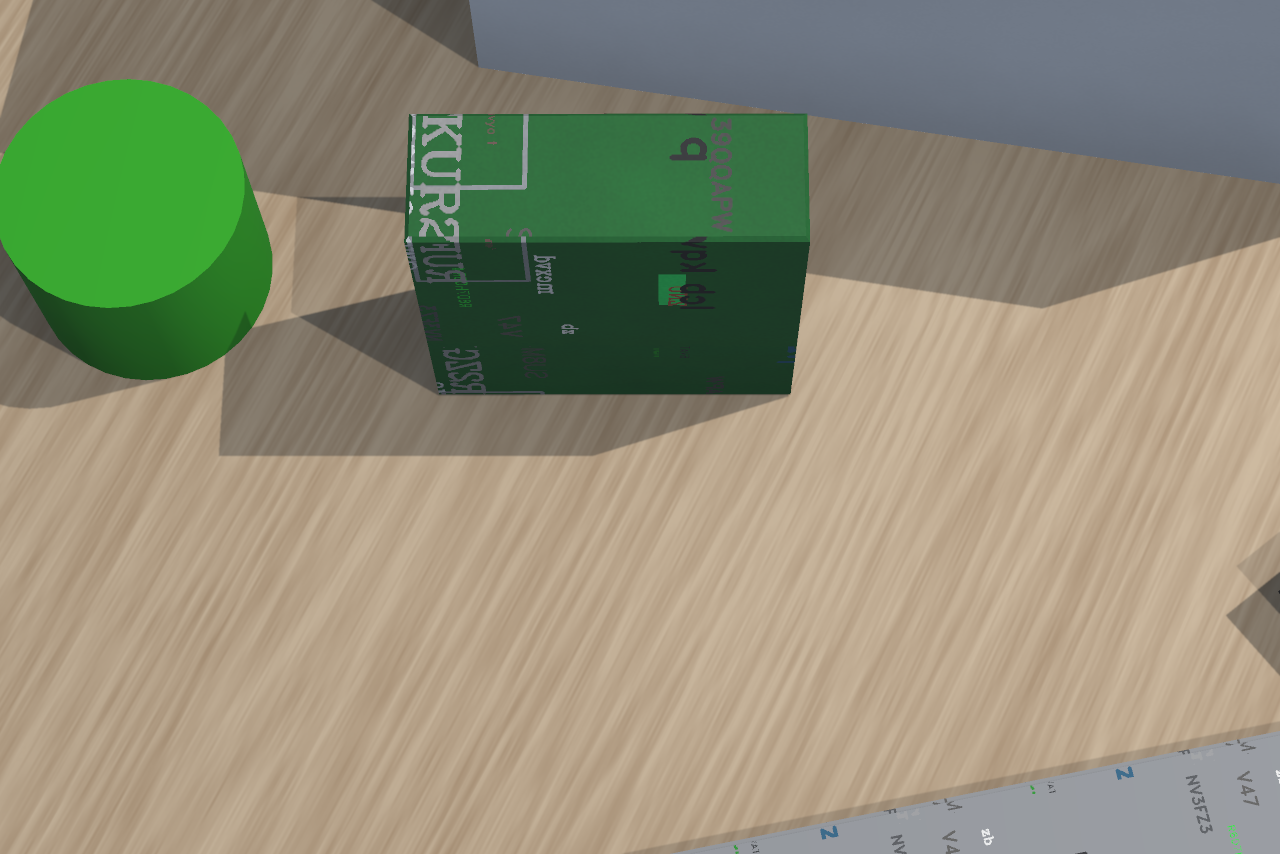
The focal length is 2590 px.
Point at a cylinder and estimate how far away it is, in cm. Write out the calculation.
Position in the image: (135, 228)
Edge pixels: (77, 89), (190, 372)
Size in the image = √((190 - 77)² + (372 - 89)²) = 305 px
Physical size ≈ 6.2 cm
Distance from the camera = focal length × physical size / size in the image = 2590 × 6.2 / 305 = 52.6 cm
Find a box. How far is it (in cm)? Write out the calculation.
Position in the image: (609, 251)
Edge pixels: (407, 254), (808, 254)
Size in the image = 808 - 407 = 401 px
Physical size ≈ 7.3 cm
Distance from the camera = focal length × physical size / size in the image = 2590 × 7.3 / 401 = 47.1 cm
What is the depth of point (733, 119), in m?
0.473
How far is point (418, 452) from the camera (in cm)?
53.5
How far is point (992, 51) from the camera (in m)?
0.522
